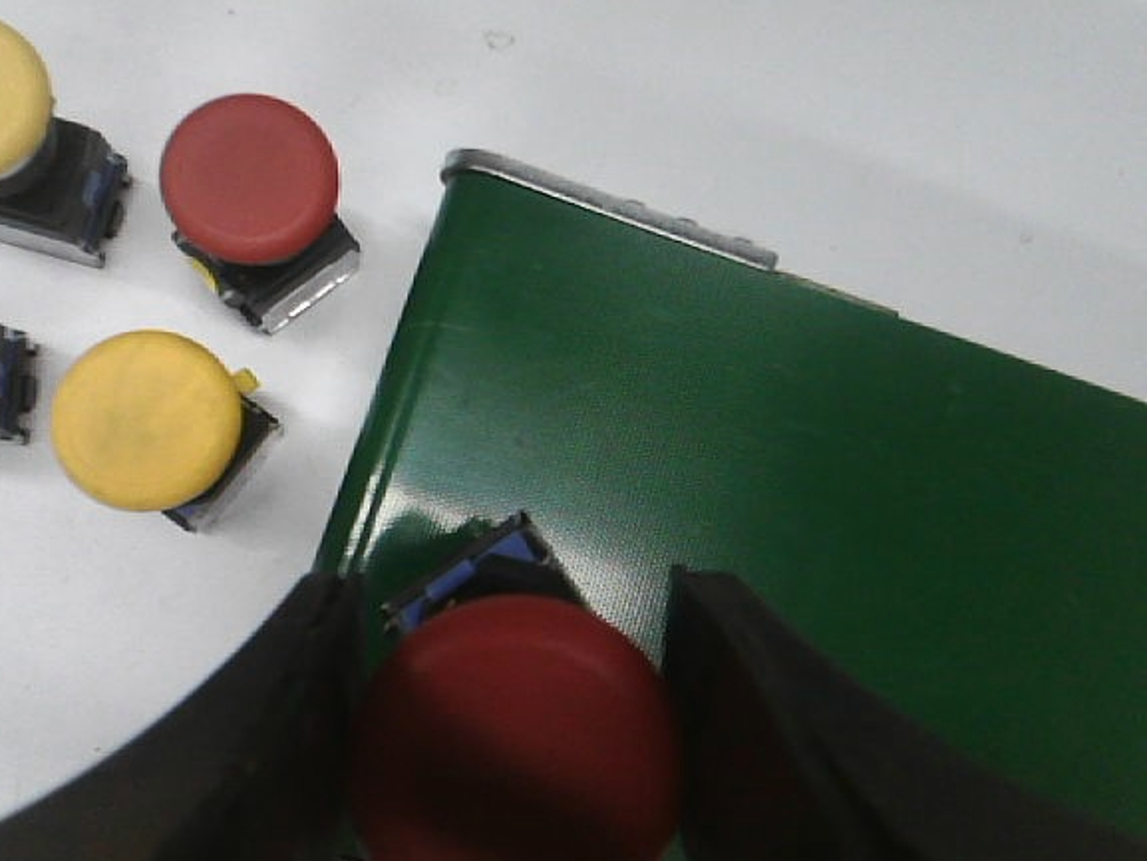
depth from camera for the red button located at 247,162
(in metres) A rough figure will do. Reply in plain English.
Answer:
Relative to the camera, the red button located at 247,162 sits at a depth of 0.21 m.
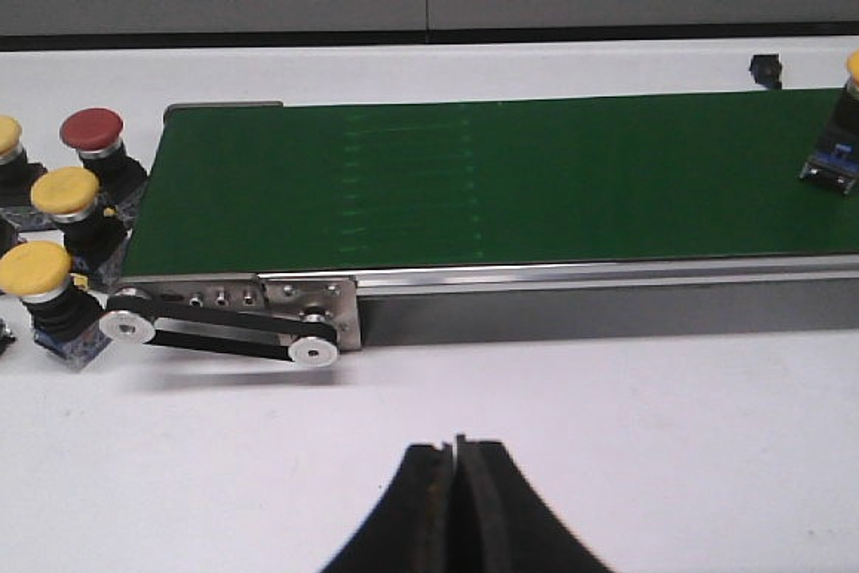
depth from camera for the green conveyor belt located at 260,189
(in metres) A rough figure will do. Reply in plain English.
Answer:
Relative to the camera, the green conveyor belt located at 260,189 sits at a depth of 0.44 m.
